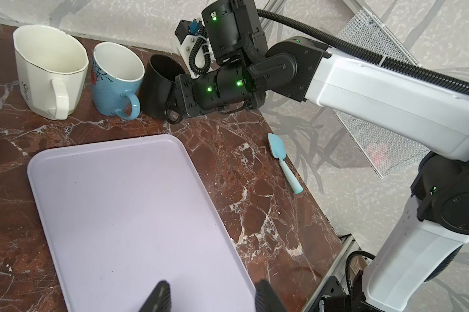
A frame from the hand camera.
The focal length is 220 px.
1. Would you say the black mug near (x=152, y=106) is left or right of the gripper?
left
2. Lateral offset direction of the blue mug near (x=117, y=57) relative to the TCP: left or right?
left
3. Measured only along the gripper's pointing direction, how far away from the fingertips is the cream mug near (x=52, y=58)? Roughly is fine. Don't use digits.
thirty-one centimetres
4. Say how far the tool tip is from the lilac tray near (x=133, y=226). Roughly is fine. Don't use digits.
thirty centimetres
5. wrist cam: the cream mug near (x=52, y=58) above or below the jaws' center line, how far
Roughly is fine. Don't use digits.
up: eight centimetres
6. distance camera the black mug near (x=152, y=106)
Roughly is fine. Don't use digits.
forty-seven centimetres
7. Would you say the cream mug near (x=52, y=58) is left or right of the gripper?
left
